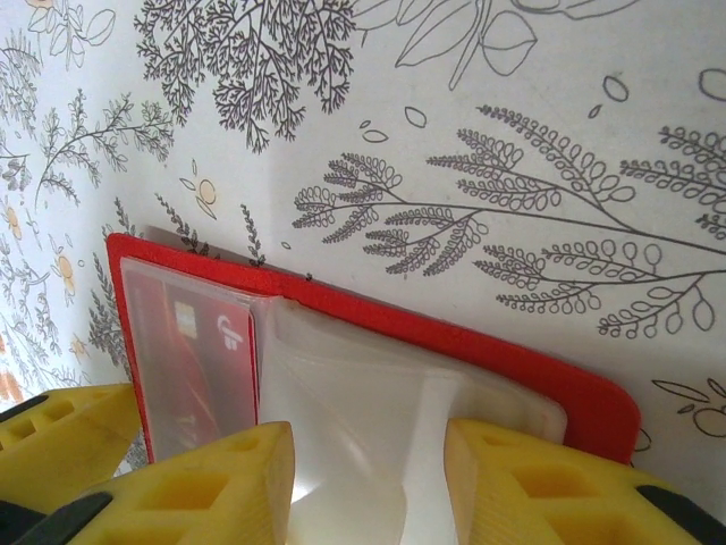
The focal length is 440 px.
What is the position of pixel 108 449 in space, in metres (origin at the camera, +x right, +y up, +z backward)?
(-0.108, -0.074, -0.183)

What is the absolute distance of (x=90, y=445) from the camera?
6.96 inches

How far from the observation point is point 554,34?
0.069 metres

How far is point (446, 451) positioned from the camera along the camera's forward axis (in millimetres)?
95

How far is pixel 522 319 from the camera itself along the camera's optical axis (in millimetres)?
85

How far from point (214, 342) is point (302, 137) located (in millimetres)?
66

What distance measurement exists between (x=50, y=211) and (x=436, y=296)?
0.643 ft

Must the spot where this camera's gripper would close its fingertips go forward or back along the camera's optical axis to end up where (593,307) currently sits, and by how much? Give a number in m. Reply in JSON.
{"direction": "back", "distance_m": 0.017}

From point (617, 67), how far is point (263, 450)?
8.3 cm

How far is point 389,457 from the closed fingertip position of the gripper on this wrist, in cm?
1.6

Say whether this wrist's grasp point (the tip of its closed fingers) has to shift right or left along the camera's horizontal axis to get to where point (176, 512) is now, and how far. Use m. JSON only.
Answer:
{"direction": "left", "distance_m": 0.027}

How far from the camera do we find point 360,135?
95 mm

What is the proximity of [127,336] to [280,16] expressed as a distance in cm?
12.4

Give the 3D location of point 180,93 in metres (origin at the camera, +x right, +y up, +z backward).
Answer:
(-0.053, 0.051, -0.126)

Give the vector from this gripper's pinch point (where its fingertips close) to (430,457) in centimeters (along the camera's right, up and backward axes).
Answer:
(1.3, -0.6, -0.6)

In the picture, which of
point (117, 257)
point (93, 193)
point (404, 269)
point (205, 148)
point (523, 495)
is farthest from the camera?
point (93, 193)

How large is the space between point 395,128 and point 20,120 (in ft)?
0.642

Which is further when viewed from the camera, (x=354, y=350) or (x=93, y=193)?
(x=93, y=193)

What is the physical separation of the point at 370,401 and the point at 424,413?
0.014 metres

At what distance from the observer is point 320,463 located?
119 millimetres

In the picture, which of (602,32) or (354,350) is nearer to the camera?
(602,32)

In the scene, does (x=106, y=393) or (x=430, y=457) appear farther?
(x=106, y=393)

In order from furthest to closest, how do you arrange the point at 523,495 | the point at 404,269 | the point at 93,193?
the point at 93,193 > the point at 404,269 > the point at 523,495

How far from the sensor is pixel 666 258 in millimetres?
68

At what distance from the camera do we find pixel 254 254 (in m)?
0.126

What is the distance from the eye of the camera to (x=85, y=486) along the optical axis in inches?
7.11

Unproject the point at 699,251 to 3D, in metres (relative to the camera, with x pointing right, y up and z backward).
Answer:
(0.050, 0.003, -0.066)
